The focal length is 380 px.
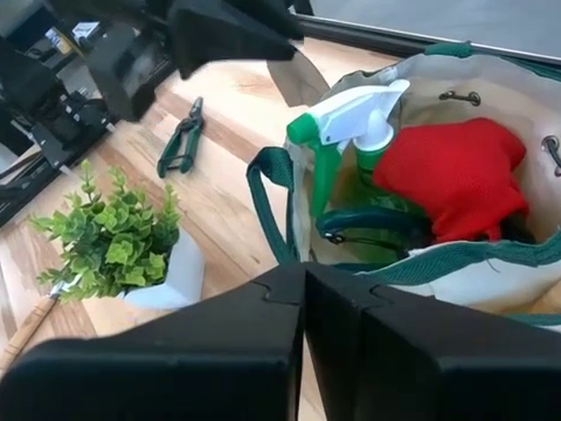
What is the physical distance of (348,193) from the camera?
271 millimetres

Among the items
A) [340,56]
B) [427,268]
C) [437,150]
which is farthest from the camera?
[340,56]

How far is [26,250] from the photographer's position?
561 mm

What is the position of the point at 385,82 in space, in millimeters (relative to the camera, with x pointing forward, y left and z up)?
(254, -69, 84)

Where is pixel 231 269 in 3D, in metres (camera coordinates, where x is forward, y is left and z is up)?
(0.397, 0.051, -0.062)

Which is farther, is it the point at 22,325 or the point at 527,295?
the point at 22,325

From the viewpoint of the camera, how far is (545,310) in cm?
19.9

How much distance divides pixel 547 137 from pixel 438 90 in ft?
0.241

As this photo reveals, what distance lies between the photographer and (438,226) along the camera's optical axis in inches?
9.35

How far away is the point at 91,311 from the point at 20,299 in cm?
14.5

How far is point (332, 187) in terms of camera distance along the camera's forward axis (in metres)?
0.256

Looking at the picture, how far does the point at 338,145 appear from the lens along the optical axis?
0.240 metres

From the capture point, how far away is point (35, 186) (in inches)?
25.18

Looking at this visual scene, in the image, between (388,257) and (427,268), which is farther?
(388,257)

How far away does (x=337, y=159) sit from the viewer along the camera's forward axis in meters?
0.245

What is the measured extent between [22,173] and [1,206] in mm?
71

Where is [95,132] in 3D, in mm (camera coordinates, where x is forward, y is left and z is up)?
(656, 326, 137)

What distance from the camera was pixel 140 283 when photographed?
295 mm

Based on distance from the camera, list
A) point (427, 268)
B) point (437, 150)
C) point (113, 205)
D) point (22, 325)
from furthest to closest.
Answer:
point (22, 325) → point (113, 205) → point (437, 150) → point (427, 268)

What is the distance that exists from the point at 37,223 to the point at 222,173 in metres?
0.235

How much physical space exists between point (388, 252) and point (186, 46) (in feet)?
0.610

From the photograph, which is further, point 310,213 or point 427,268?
point 310,213

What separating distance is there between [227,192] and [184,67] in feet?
0.726
